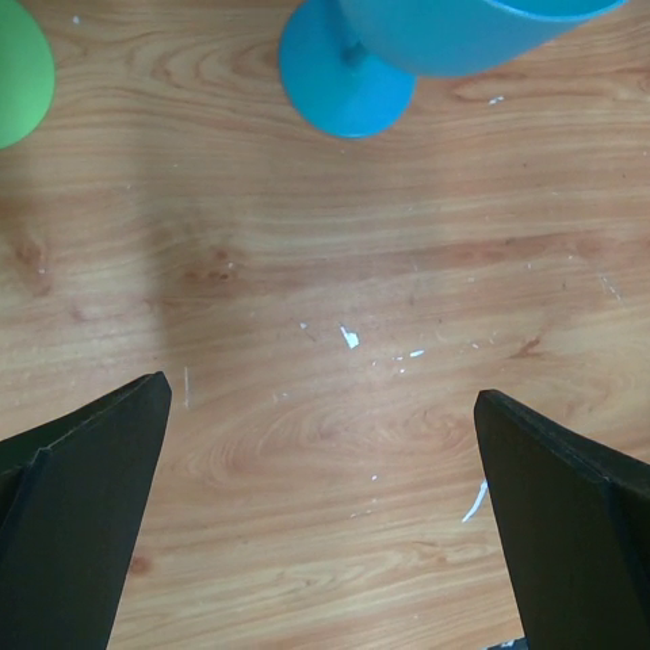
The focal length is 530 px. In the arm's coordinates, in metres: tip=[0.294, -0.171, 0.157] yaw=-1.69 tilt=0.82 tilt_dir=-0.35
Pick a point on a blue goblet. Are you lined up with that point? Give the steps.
Blue goblet: pixel (351, 54)
Where the gripper would land if lowered vertically: (261, 341)
Error right in the picture: about 0.042 m
Error up in the picture: about 0.150 m
Picture right, in the arm's axes = (cos(yaw), sin(yaw)) = (cos(-1.69), sin(-1.69)) = (-0.119, -0.993)
Picture up, in the arm's axes = (-sin(yaw), cos(yaw)) = (0.993, -0.119)
Move = error right * picture right + error up * picture up = 0.042 * (-0.119, -0.993) + 0.150 * (0.993, -0.119) = (0.144, -0.060) m
Goal = tip + move = (0.294, -0.171) + (0.144, -0.060) = (0.438, -0.231) m
Length of the move = sqrt(0.144^2 + (-0.060)^2) = 0.156 m
Lined up (within 0.02 m)? 0.156 >= 0.02, so no
